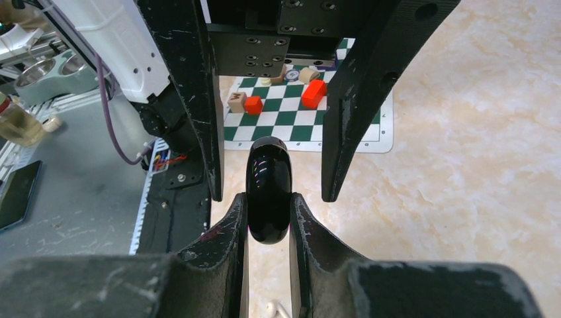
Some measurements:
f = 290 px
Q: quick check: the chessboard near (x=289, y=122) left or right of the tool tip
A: For the chessboard near (x=289, y=122), it's right.
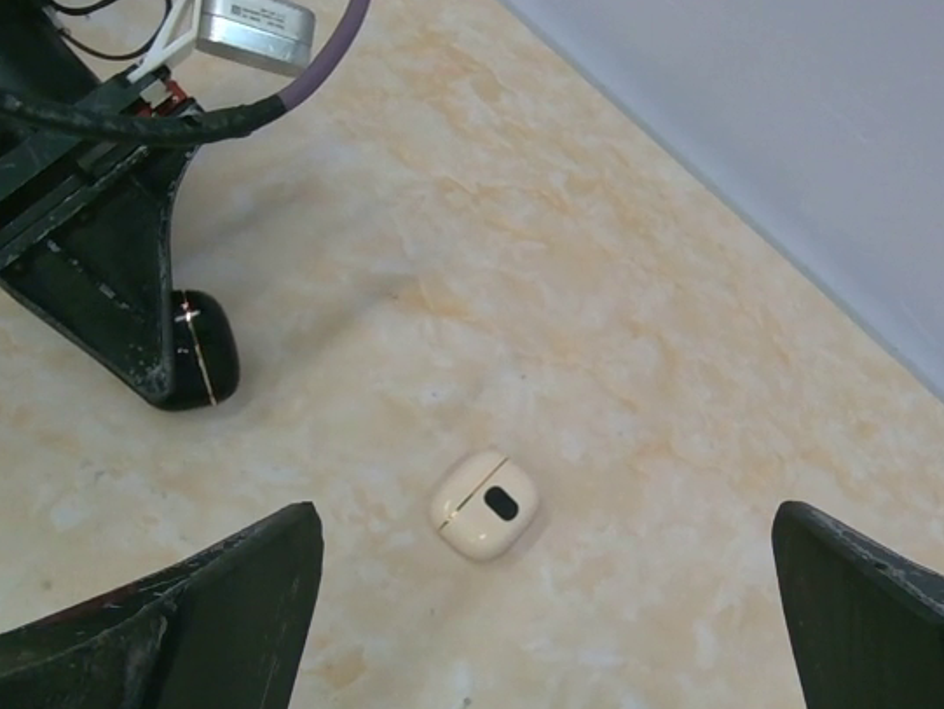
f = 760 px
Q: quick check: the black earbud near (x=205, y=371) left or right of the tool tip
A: For the black earbud near (x=205, y=371), it's left.
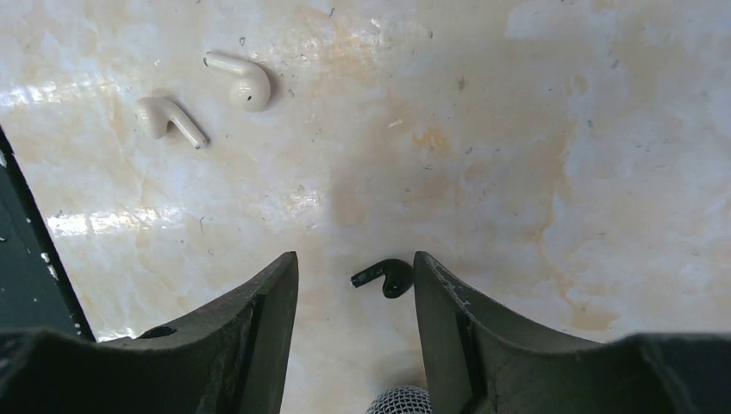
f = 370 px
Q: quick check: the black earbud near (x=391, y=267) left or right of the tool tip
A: For the black earbud near (x=391, y=267), it's right.
